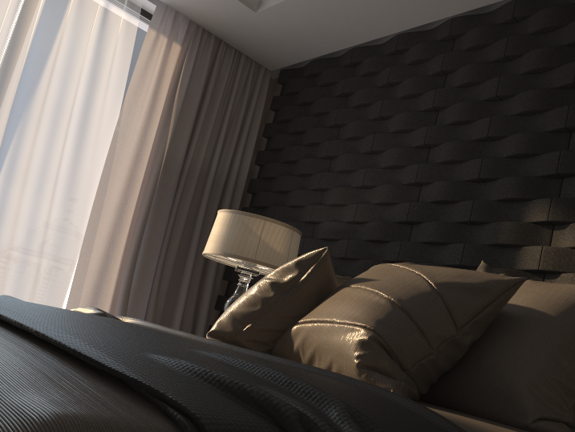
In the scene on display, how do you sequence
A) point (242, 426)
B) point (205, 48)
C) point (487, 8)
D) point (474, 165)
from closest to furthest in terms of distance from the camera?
point (242, 426)
point (474, 165)
point (487, 8)
point (205, 48)

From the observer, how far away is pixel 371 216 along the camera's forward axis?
11.9ft

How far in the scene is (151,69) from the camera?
4.32 m

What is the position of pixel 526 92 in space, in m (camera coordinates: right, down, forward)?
(1.04, -0.54, 3.01)

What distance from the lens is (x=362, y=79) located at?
161 inches

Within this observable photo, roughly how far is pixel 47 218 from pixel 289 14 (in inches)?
69.6

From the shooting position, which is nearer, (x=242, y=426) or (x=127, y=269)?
(x=242, y=426)

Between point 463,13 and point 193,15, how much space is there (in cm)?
171

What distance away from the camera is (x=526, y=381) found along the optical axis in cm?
176

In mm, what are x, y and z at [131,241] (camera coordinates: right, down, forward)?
(-918, 149, 4235)

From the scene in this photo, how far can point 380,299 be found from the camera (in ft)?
6.19

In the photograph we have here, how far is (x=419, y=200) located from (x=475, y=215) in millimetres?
422

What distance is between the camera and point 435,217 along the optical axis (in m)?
3.27

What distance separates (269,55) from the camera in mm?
4728

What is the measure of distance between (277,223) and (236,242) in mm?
211

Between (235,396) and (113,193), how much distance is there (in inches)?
136

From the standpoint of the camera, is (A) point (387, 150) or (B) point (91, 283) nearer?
(A) point (387, 150)

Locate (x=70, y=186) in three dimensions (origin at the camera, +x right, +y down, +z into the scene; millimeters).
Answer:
(-1222, -165, 4080)

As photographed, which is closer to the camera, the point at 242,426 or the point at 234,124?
the point at 242,426

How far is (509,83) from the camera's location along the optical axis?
312 cm

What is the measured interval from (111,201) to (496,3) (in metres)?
2.41

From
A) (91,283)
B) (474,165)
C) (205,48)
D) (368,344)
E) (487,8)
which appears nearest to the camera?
(368,344)

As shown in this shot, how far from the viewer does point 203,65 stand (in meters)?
4.59
